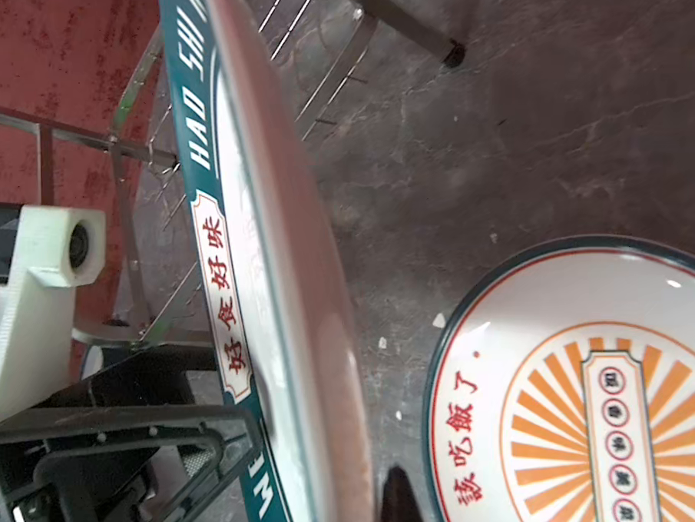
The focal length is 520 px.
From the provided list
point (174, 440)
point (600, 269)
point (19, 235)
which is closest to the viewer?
point (174, 440)

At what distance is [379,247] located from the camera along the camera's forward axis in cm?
36.7

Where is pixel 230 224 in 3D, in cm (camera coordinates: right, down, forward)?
(-3.8, -1.2, 17.0)

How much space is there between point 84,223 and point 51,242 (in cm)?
2.3

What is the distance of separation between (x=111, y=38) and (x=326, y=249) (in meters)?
0.75

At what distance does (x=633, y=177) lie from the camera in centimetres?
25.0

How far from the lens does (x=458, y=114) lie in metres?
0.33

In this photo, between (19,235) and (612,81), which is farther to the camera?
(612,81)

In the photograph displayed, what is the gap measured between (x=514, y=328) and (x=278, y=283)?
227 mm

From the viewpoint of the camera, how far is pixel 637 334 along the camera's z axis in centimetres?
23.4

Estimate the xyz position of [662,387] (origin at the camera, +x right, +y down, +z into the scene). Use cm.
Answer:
(13.6, 5.0, 22.6)

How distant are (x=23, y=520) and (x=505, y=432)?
0.21 metres

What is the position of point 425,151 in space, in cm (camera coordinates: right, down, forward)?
(5.3, -7.1, 34.6)

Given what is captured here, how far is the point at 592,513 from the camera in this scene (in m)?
0.24

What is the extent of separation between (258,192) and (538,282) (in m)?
0.22

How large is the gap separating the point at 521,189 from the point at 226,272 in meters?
0.18

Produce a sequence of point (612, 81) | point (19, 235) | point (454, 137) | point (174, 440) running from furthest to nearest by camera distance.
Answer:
1. point (454, 137)
2. point (612, 81)
3. point (19, 235)
4. point (174, 440)

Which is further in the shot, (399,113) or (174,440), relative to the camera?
(399,113)

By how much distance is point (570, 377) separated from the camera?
25.5cm

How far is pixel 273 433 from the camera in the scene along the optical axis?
171mm

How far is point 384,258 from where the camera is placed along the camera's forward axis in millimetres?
363

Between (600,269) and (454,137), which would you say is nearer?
(600,269)

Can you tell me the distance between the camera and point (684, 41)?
0.778 ft
